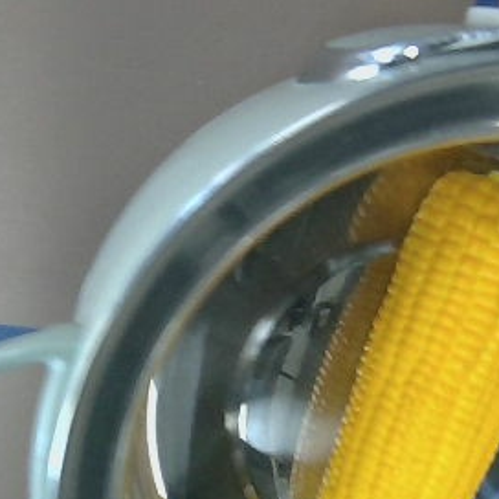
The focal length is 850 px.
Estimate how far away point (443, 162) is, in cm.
24.5
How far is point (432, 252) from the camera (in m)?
0.24
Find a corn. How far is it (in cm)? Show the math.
Pixel: (488, 257)
Edges: (347, 405), (491, 463)
Apparent span = sqrt((491 - 347)^2 + (463 - 405)^2) = 155 px
True span ≈ 4.6 cm
Distance from the camera = focal length * true span / apparent span = 850 * 4.6 / 155 = 25.2 cm
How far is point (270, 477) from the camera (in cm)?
30.4
